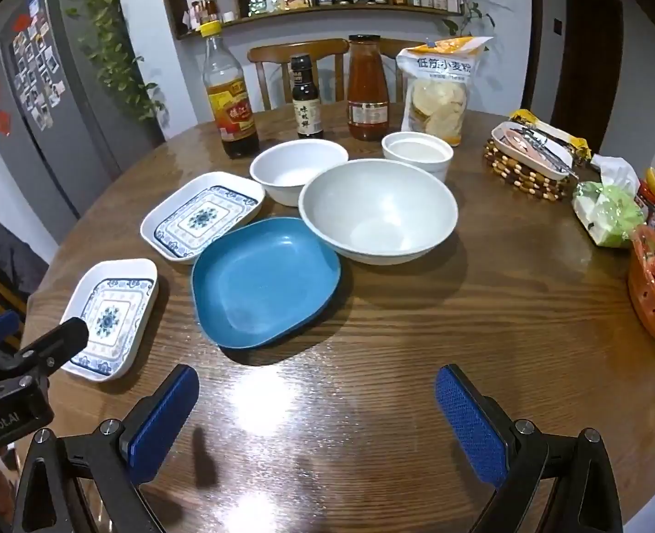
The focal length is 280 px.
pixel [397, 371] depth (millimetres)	205
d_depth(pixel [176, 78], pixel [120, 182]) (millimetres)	506
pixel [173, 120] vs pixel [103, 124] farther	pixel [173, 120]
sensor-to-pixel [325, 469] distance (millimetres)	160
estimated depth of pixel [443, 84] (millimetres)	329
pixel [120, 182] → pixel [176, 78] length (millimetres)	914
